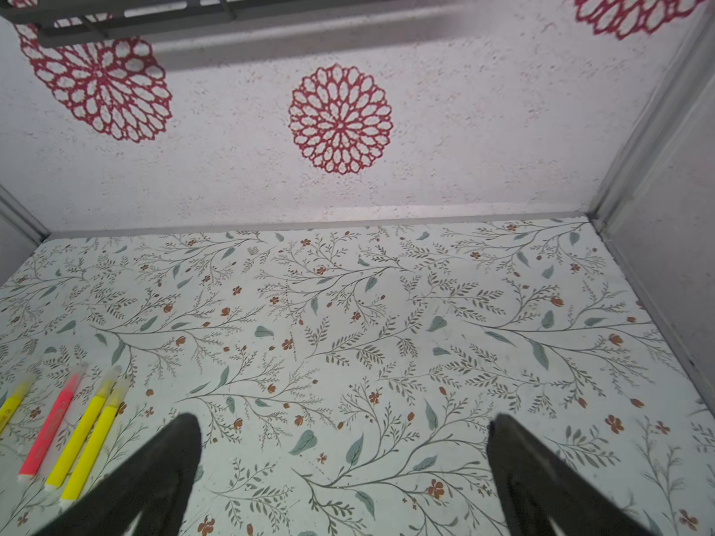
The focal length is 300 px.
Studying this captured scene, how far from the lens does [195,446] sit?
3.63 inches

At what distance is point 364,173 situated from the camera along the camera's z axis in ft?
1.80

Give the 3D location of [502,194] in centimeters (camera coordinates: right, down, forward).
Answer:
(26.6, -12.9, 56.4)

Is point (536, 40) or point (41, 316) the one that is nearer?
point (536, 40)

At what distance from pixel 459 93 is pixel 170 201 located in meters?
0.57

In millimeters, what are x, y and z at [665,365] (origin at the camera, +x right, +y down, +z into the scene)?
(367, 109, 376)

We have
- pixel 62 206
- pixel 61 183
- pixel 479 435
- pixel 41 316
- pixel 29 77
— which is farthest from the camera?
pixel 62 206

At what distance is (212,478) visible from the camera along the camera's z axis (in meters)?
0.34

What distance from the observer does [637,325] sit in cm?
40.8

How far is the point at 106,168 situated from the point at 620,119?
0.89 metres

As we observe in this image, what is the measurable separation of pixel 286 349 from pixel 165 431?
14.22 inches

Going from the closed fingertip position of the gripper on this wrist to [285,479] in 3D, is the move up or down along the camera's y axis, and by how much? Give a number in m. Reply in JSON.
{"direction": "down", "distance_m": 0.172}

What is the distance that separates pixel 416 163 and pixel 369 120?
111 millimetres

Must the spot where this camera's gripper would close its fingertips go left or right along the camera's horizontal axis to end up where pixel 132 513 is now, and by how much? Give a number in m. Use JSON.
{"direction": "left", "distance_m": 0.045}

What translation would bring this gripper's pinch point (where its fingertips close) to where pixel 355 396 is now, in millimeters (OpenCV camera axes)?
(1, 104, 288)

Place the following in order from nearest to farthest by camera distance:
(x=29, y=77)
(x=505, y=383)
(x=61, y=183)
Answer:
(x=505, y=383), (x=29, y=77), (x=61, y=183)

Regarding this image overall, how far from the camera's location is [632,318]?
1.359 feet

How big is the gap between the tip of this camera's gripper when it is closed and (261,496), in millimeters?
313

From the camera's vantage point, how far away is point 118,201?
61.0 centimetres

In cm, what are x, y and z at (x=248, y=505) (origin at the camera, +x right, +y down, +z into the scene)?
(-11.9, 24.0, 32.4)

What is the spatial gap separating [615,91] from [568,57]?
0.306 ft

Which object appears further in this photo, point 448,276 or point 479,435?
point 448,276

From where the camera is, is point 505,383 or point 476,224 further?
point 476,224

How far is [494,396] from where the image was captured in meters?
0.37

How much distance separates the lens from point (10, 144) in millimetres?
523

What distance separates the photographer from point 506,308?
44.1 cm

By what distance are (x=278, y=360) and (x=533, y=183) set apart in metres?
0.51
